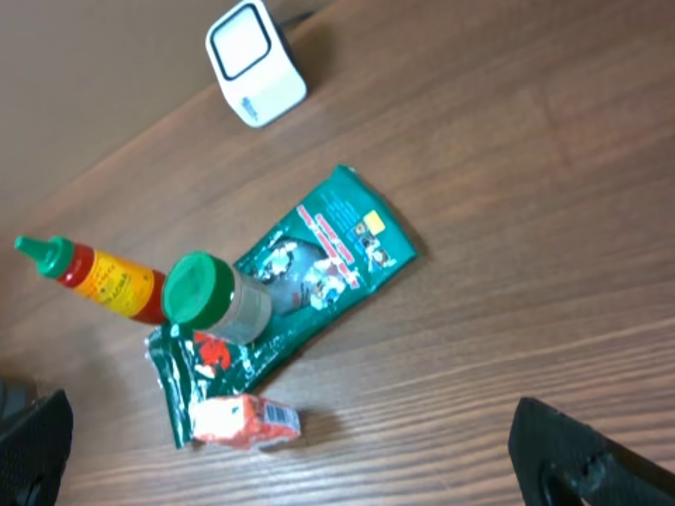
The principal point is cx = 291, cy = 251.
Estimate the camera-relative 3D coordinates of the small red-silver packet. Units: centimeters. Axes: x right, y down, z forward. (-3.4, 12.3, 33.0)
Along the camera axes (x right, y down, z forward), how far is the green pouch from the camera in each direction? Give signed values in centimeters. (3.9, -0.1, 41.1)
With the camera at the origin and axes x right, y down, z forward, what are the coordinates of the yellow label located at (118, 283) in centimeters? (-17.3, 3.1, 45.9)
